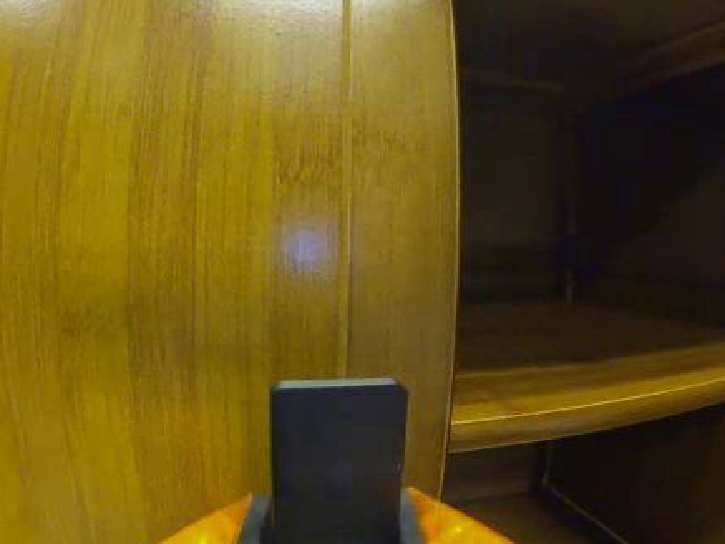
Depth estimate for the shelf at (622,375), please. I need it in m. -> 0.227
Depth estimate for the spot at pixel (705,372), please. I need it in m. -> 0.220
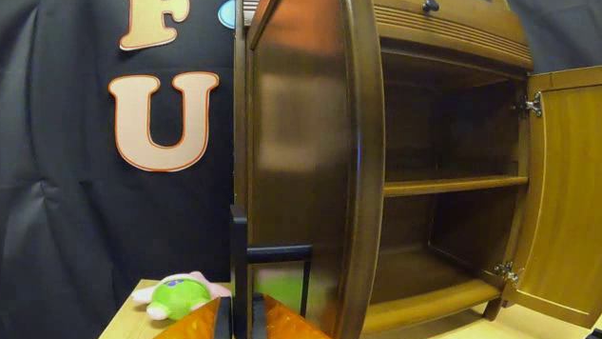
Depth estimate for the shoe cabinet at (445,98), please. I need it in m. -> 0.762
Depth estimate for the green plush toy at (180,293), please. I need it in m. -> 0.581
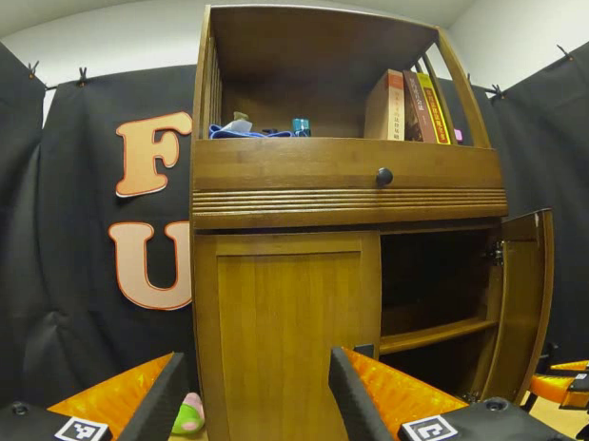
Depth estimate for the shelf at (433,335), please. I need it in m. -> 0.495
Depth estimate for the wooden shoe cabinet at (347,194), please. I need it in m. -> 0.451
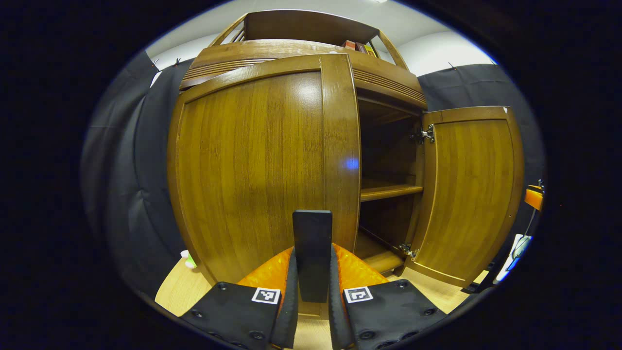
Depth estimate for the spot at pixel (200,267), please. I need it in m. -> 0.206
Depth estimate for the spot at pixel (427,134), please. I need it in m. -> 0.294
